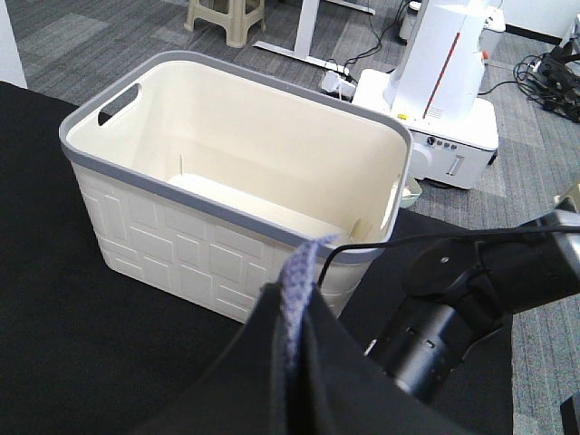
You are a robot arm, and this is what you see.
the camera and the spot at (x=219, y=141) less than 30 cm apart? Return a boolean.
false
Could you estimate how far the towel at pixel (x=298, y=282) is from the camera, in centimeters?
10.8 cm
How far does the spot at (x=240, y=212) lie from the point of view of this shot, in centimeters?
42.4 cm
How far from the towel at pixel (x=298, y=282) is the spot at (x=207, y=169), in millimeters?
643 mm
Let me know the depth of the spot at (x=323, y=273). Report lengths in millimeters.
427 mm
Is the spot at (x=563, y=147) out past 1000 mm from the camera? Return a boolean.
true
